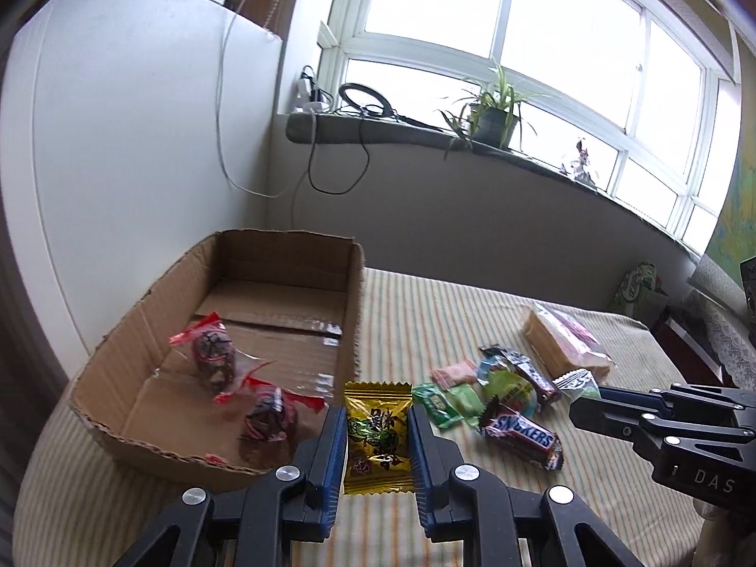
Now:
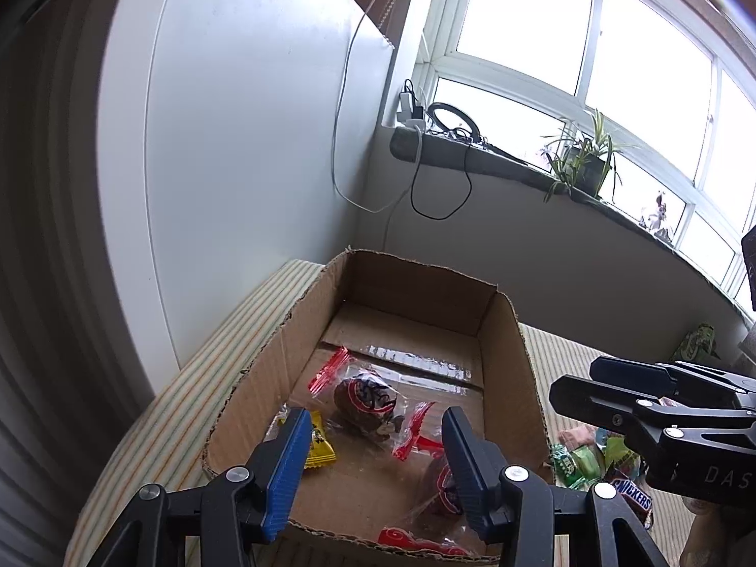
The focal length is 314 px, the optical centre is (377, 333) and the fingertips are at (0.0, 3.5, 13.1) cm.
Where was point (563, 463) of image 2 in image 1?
[429, 400]
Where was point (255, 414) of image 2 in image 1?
[121, 370]
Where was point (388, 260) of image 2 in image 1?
[251, 234]
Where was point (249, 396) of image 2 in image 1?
[112, 355]
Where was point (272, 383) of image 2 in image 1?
[137, 347]
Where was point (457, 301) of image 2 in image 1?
[319, 260]
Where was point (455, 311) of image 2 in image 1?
[319, 270]
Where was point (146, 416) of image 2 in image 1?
[64, 393]
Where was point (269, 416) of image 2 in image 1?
[139, 374]
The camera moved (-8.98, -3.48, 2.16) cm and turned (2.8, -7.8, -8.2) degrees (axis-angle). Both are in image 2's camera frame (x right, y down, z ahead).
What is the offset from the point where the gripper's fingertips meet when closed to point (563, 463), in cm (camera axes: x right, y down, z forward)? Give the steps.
Same point in image 1: (429, 400)
Lens distortion: too large to triangulate
Estimated depth ≈ 21.3 cm
Right of the camera ≈ 15.6 cm
Down from the camera ≈ 10.8 cm
From the fingertips = (right, down, depth) − fingertips = (15.6, 10.8, 21.3) − (0.0, 3.5, 13.1) = (15.6, 7.3, 8.2) cm
Would the fingertips close on that exact spot? no
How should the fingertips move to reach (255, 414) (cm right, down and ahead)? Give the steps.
Same point in image 1: (121, 370)
Lens distortion: too large to triangulate
Estimated depth ≈ 16.9 cm
Right of the camera ≈ -7.1 cm
Down from the camera ≈ 4.7 cm
From the fingertips = (right, down, depth) − fingertips = (-7.1, 4.7, 16.9) − (0.0, 3.5, 13.1) = (-7.1, 1.2, 3.8) cm
Would the fingertips close on that exact spot? no
